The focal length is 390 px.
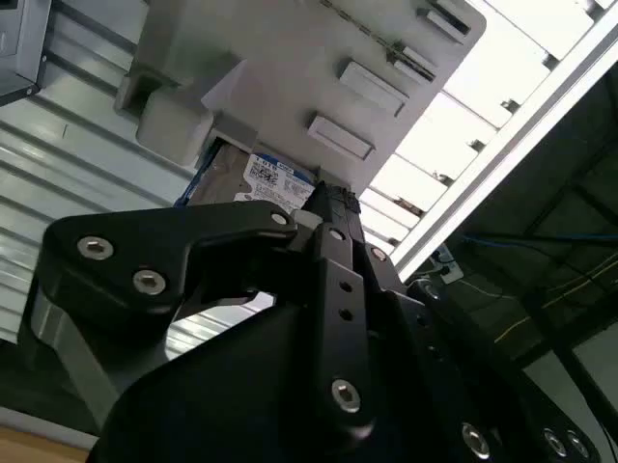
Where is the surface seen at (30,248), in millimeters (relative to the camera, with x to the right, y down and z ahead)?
(-291, 20, 399)

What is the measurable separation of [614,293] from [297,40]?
5.431 feet

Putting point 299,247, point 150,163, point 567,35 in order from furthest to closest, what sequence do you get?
point 150,163
point 567,35
point 299,247

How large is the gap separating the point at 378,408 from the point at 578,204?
1.452 metres

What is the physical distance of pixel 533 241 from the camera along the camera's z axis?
1.152 m

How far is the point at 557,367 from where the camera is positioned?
1.534 meters

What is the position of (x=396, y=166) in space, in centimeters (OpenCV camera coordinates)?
(8.0, -5.7, 34.3)

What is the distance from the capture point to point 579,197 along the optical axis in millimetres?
1215

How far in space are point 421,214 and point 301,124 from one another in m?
0.148

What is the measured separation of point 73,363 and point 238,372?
1.15 inches

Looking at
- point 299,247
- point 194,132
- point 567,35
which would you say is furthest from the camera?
point 567,35

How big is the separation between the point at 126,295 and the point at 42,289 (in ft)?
0.060

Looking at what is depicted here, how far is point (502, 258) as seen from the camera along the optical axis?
136.8 cm

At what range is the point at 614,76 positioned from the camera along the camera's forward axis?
3.431 feet

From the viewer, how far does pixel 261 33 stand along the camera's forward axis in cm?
27.9

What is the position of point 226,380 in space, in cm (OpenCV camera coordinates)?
(-1.4, 2.6, 6.5)

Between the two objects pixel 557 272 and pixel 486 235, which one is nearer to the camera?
pixel 486 235

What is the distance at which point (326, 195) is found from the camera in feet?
0.520

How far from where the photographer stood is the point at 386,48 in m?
0.281

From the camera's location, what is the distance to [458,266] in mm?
1378

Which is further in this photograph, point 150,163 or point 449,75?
point 150,163

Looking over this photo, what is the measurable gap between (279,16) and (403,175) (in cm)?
16.6

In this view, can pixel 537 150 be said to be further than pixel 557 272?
No
